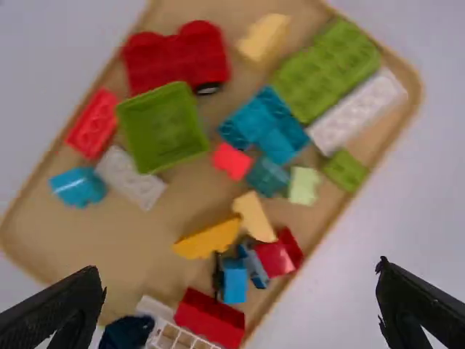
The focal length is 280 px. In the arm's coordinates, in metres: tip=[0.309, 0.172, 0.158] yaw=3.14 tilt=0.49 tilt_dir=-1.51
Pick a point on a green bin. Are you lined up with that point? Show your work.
Green bin: pixel (161, 127)
Going straight down, the gripper lands at: (245, 222)
Offset right in the image ≈ -0.071 m
Offset up in the image ≈ 0.082 m
Image right, in the arm's axes = (cos(yaw), sin(yaw)) = (cos(3.14), sin(3.14)) = (-1.000, 0.002)
Image up, in the arm's axes = (-sin(yaw), cos(yaw)) = (-0.002, -1.000)
Move = offset right × image right + offset up × image up = -0.071 × (-1.000, 0.002) + 0.082 × (-0.002, -1.000) = (0.071, -0.082) m
Target = tip + move = (0.309, 0.172) + (0.071, -0.082) = (0.380, 0.090) m
Length of the move = √(0.071² + (-0.082)²) = 0.108 m
Lined up (within 0.02 m)? 0.108 ≥ 0.02, so no
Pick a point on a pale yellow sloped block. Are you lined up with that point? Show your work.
Pale yellow sloped block: pixel (253, 217)
Going straight down, the gripper lands at: (245, 222)
Offset right in the image ≈ 0.007 m
Offset up in the image ≈ 0.004 m
Image right, in the arm's axes = (cos(yaw), sin(yaw)) = (cos(3.14), sin(3.14)) = (-1.000, 0.002)
Image up, in the arm's axes = (-sin(yaw), cos(yaw)) = (-0.002, -1.000)
Move = offset right × image right + offset up × image up = 0.007 × (-1.000, 0.002) + 0.004 × (-0.002, -1.000) = (-0.007, -0.004) m
Target = tip + move = (0.309, 0.172) + (-0.007, -0.004) = (0.302, 0.168) m
Length of the move = √((-0.007)² + (-0.004)²) = 0.008 m
Lined up (within 0.02 m)? 0.008 < 0.02, so yes
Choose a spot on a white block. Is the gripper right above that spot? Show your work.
White block: pixel (357, 109)
Going straight down, the gripper lands at: (245, 222)
Offset right in the image ≈ 0.103 m
Offset up in the image ≈ 0.100 m
Image right, in the arm's axes = (cos(yaw), sin(yaw)) = (cos(3.14), sin(3.14)) = (-1.000, 0.002)
Image up, in the arm's axes = (-sin(yaw), cos(yaw)) = (-0.002, -1.000)
Move = offset right × image right + offset up × image up = 0.103 × (-1.000, 0.002) + 0.100 × (-0.002, -1.000) = (-0.103, -0.100) m
Target = tip + move = (0.309, 0.172) + (-0.103, -0.100) = (0.206, 0.072) m
Length of the move = √((-0.103)² + (-0.100)²) = 0.144 m
Lined up (within 0.02 m)? 0.144 ≥ 0.02, so no
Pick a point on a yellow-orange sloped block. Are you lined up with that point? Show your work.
Yellow-orange sloped block: pixel (208, 239)
Going straight down, the gripper lands at: (245, 222)
Offset right in the image ≈ -0.033 m
Offset up in the image ≈ -0.015 m
Image right, in the arm's axes = (cos(yaw), sin(yaw)) = (cos(3.14), sin(3.14)) = (-1.000, 0.002)
Image up, in the arm's axes = (-sin(yaw), cos(yaw)) = (-0.002, -1.000)
Move = offset right × image right + offset up × image up = -0.033 × (-1.000, 0.002) + (-0.015) × (-0.002, -1.000) = (0.033, 0.015) m
Target = tip + move = (0.309, 0.172) + (0.033, 0.015) = (0.342, 0.187) m
Length of the move = √(0.033² + 0.015²) = 0.036 m
Lined up (within 0.02 m)? 0.036 ≥ 0.02, so no
